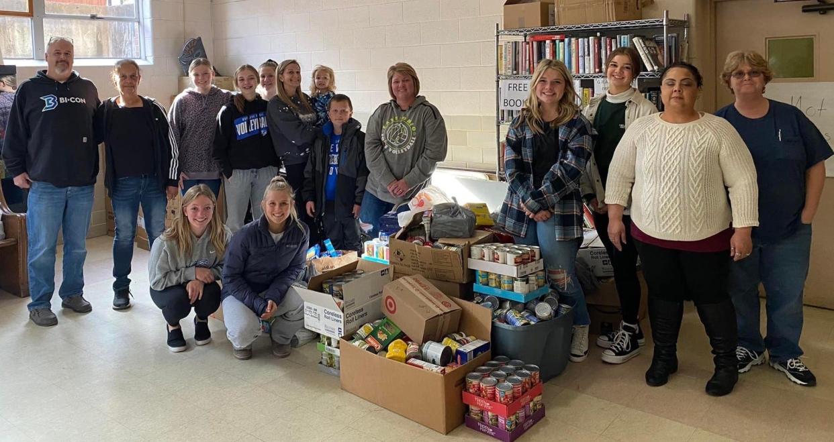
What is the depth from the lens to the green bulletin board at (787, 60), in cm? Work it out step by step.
Edge pixels: (766, 57), (814, 57)
Real size across the view ≈ 26.7 cm
Size in the image = 814 − 766 = 48 px
Focal length ≈ 710 px
Depth = focal length × real size ÷ size in the image = 710 × 26.7 ÷ 48 = 394.9 cm
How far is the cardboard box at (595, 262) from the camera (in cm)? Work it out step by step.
Edge pixels: (577, 260), (610, 260)
Real size across the view ≈ 17.8 cm
Size in the image = 610 − 577 = 33 px
Depth = focal length × real size ÷ size in the image = 710 × 17.8 ÷ 33 = 383.0 cm
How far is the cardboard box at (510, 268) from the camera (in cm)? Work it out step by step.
Edge pixels: (467, 267), (543, 268)
Real size across the view ≈ 34.3 cm
Size in the image = √((543 − 467)² + (268 − 267)²) = 76 px
Depth = focal length × real size ÷ size in the image = 710 × 34.3 ÷ 76 = 320.4 cm
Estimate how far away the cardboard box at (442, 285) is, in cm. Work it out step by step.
Edge pixels: (393, 279), (472, 289)
Real size across the view ≈ 38.2 cm
Size in the image = √((472 − 393)² + (289 − 279)²) = 80 px
Depth = focal length × real size ÷ size in the image = 710 × 38.2 ÷ 80 = 339.0 cm
